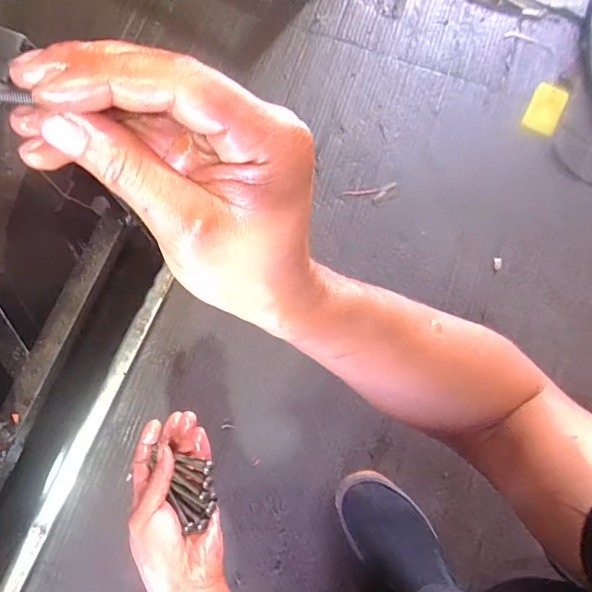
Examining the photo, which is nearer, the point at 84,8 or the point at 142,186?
the point at 142,186

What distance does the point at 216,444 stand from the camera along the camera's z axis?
1.918ft

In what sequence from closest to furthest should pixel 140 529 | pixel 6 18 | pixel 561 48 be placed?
1. pixel 140 529
2. pixel 6 18
3. pixel 561 48

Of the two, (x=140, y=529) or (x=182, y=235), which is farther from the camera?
(x=140, y=529)

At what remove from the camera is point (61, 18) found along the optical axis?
0.639m

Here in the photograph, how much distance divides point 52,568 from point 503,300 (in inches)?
28.63

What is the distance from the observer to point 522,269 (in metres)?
0.682

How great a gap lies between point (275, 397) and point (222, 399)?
75 millimetres

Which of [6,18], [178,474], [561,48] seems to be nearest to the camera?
[178,474]

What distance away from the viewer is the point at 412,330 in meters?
0.271

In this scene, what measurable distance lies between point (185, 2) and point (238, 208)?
742mm

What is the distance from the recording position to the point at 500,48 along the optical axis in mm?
784

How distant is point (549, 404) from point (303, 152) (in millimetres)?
259

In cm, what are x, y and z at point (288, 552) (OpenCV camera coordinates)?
(-1.5, 34.1, 57.8)

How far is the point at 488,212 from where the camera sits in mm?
681

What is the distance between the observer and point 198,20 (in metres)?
0.703

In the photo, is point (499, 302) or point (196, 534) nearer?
point (196, 534)

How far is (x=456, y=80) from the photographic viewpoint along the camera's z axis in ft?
2.462

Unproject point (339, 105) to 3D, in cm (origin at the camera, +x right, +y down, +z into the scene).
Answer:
(6.6, -31.0, 70.2)

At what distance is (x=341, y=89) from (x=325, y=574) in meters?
0.719

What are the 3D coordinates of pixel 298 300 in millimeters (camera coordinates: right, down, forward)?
(0, 2, 204)

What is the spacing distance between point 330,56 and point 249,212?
0.674 meters

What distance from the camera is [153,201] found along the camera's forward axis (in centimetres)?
15.2
